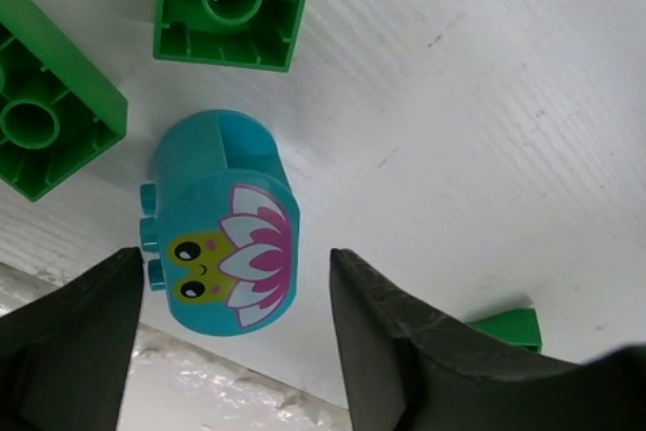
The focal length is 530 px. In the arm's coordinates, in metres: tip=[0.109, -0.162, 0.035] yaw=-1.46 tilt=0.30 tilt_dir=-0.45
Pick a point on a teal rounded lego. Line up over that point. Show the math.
Teal rounded lego: pixel (220, 224)
Spot straight below the gripper: (232, 259)
Offset right in the picture ~ -0.004 m
Offset up in the picture ~ 0.021 m
Picture right, in the arm's axes = (cos(yaw), sin(yaw)) = (cos(-1.46), sin(-1.46)) = (0.111, -0.994)
Picture up, in the arm's axes = (-sin(yaw), cos(yaw)) = (0.994, 0.111)
Move = offset right * picture right + offset up * picture up = -0.004 * (0.111, -0.994) + 0.021 * (0.994, 0.111) = (0.020, 0.006) m
Goal = tip + move = (0.109, -0.162) + (0.020, 0.006) = (0.129, -0.156) m
Distance to move = sqrt(0.020**2 + 0.006**2) = 0.021 m
Lined up before moving (within 0.02 m)? 0.021 >= 0.02, so no
